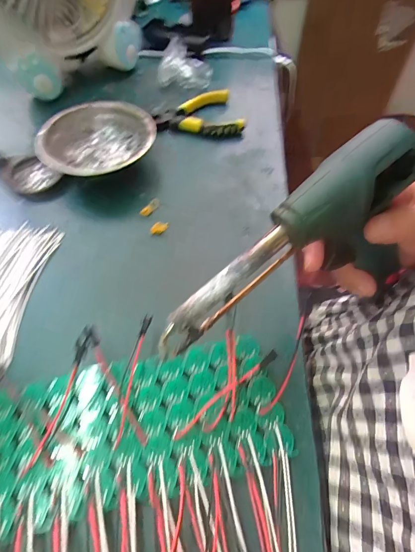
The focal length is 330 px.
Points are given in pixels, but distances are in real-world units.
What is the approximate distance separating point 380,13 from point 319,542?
2.117 ft

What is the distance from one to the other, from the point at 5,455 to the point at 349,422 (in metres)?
0.248

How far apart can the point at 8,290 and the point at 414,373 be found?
332 millimetres

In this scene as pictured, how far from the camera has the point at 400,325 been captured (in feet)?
0.678

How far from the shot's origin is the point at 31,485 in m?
0.227

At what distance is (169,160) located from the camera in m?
0.402

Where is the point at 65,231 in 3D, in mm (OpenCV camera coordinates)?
(-154, -48, 357)

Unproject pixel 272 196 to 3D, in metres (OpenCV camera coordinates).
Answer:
(0.074, -0.090, 0.376)

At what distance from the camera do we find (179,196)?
38.1cm

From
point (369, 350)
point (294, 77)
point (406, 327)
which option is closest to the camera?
point (406, 327)

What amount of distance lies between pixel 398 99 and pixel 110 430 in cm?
80.0

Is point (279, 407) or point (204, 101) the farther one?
point (204, 101)

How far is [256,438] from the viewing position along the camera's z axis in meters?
0.245

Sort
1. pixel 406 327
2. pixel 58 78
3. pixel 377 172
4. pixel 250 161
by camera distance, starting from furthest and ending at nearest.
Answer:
1. pixel 58 78
2. pixel 250 161
3. pixel 406 327
4. pixel 377 172

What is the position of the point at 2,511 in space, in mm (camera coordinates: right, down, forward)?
(-136, 156, 219)

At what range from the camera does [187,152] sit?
1.352 ft

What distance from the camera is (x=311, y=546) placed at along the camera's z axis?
0.218 metres

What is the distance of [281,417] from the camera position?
253 millimetres

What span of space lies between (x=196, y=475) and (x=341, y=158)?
227 mm

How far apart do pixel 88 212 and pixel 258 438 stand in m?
0.287

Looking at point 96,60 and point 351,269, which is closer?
point 351,269

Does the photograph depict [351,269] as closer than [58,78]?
Yes

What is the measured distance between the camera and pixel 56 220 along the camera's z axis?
1.186 feet
